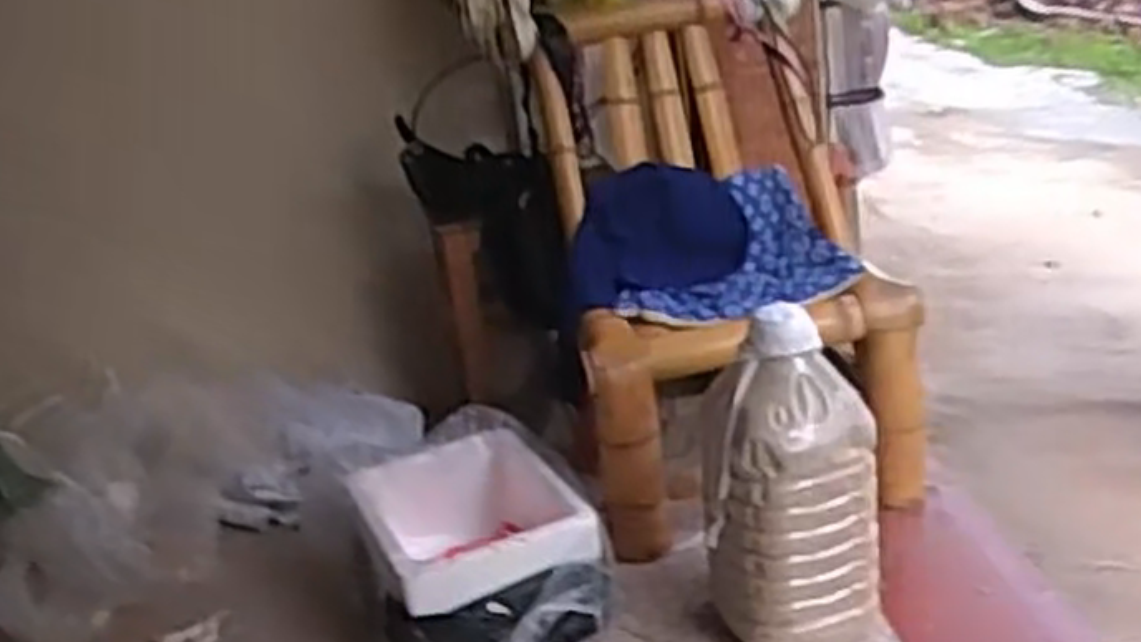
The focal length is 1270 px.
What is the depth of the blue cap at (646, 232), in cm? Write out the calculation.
Edges: (571, 242), (748, 242)
Actual span ≈ 24.8 cm
Apparent span = 748 - 571 = 177 px
Distance from the camera = focal length × actual span / apparent span = 1270 × 24.8 / 177 = 177.9 cm
